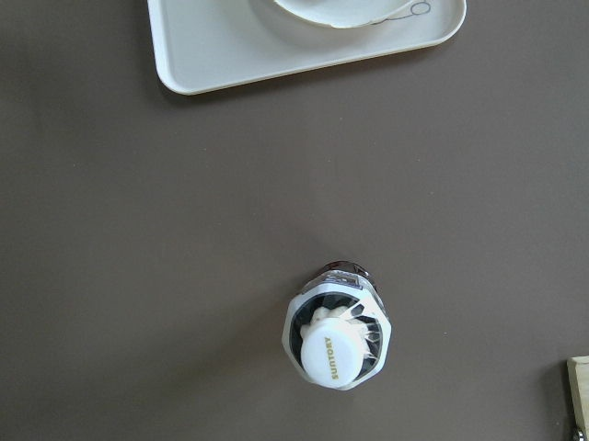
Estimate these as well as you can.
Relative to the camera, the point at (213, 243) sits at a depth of 43 cm.
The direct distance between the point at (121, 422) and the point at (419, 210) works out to 36 cm.
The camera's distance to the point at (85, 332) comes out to 44 cm.
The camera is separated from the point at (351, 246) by 41 cm.
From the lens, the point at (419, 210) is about 40 cm away.
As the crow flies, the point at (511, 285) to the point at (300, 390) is 22 cm.
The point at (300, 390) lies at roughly 41 cm from the camera.
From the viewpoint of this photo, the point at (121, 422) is 43 cm away.
